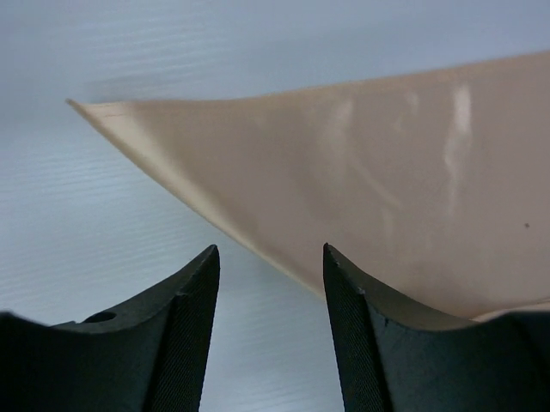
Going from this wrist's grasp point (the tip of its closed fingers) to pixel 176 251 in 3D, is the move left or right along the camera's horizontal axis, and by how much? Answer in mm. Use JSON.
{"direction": "left", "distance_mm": 55}

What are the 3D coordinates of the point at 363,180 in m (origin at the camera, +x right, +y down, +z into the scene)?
(0.055, -0.016, 0.206)

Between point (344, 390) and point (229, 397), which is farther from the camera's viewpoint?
point (229, 397)

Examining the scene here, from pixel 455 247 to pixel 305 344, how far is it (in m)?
0.112

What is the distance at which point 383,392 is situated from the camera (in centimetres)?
7.0

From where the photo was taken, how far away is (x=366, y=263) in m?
0.206

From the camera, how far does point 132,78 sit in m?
0.196

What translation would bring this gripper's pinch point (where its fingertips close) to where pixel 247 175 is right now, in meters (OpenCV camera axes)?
(-0.013, -0.039, 0.052)

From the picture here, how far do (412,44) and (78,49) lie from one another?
0.201 m

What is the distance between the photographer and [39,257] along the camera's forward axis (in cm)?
19.3

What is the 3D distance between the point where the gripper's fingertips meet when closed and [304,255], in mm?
59

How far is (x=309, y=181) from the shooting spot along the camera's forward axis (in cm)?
20.3

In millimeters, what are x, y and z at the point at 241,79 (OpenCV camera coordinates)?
(-19, -76, 200)

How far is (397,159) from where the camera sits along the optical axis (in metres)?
0.207

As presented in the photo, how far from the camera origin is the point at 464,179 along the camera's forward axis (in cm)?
21.0

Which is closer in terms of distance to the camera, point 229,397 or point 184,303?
point 184,303

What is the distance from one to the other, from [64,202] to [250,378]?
0.496 ft

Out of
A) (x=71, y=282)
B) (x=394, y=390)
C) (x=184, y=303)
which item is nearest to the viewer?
(x=394, y=390)

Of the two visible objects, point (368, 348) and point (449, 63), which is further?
point (449, 63)

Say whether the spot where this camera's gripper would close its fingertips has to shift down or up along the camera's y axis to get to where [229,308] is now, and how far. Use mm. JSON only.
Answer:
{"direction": "down", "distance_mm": 40}

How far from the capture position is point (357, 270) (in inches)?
4.48

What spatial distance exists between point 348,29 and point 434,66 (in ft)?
0.193

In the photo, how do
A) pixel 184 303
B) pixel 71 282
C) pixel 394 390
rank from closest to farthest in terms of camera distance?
pixel 394 390 → pixel 184 303 → pixel 71 282

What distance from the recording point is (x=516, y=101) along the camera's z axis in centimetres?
21.3

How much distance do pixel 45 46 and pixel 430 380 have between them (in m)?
0.243

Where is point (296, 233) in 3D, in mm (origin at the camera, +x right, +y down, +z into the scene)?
(14, 16, 203)

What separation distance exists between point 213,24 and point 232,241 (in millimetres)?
130
